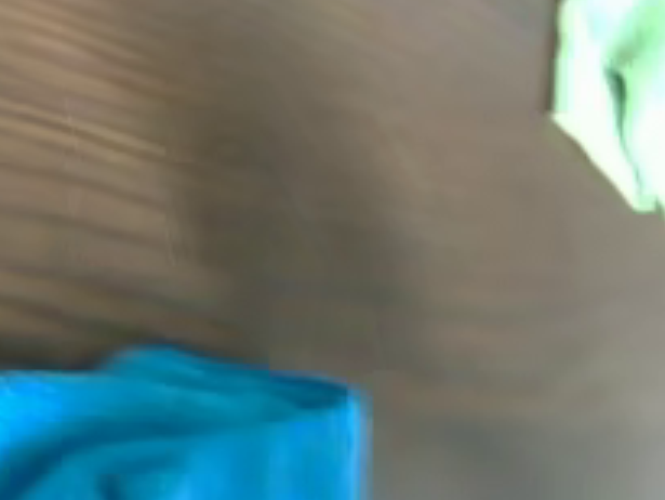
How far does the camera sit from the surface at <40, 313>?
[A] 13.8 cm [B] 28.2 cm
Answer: B
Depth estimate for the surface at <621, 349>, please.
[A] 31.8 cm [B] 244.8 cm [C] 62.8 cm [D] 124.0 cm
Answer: C
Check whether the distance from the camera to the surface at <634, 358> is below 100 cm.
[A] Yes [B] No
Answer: A
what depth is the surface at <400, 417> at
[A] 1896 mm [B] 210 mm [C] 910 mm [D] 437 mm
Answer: D
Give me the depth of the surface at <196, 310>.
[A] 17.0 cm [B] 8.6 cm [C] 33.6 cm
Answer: C
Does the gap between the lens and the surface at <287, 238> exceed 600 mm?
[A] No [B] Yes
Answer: A
